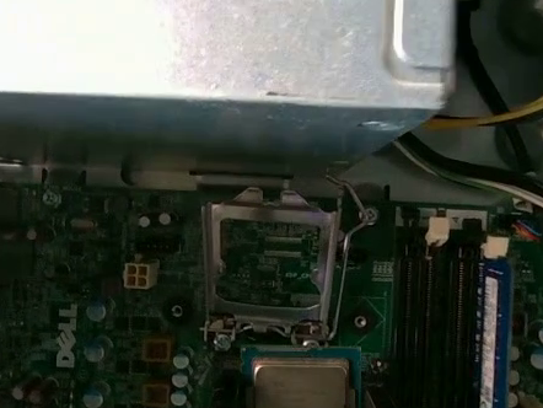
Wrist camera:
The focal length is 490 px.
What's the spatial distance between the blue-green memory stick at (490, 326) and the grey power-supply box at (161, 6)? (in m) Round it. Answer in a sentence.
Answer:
The estimated distance from the grey power-supply box at (161, 6) to the blue-green memory stick at (490, 326) is 0.16 m.
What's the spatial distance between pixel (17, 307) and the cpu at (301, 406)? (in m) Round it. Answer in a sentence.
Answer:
The estimated distance from the cpu at (301, 406) to pixel (17, 307) is 0.13 m.
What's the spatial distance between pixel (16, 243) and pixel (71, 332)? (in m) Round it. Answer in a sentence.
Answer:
The estimated distance from pixel (71, 332) to pixel (16, 243) is 0.04 m.
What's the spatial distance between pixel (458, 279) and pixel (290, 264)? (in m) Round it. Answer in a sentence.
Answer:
The estimated distance from pixel (290, 264) to pixel (458, 279) is 0.07 m.
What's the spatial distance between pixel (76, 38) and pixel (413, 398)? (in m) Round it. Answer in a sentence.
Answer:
The estimated distance from pixel (413, 398) to pixel (76, 38) is 0.19 m.
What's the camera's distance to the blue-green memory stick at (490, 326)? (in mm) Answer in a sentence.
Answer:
The camera sees the blue-green memory stick at (490, 326) at a depth of 175 mm.
